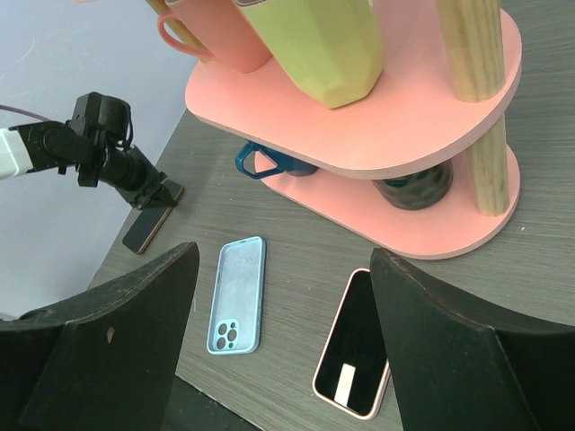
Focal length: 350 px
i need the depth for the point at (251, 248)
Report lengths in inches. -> 20.9
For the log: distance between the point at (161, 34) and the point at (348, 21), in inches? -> 9.8
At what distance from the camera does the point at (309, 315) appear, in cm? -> 43.6
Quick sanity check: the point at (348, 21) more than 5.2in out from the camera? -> yes
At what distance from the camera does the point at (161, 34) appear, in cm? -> 38.0
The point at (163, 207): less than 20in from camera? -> no
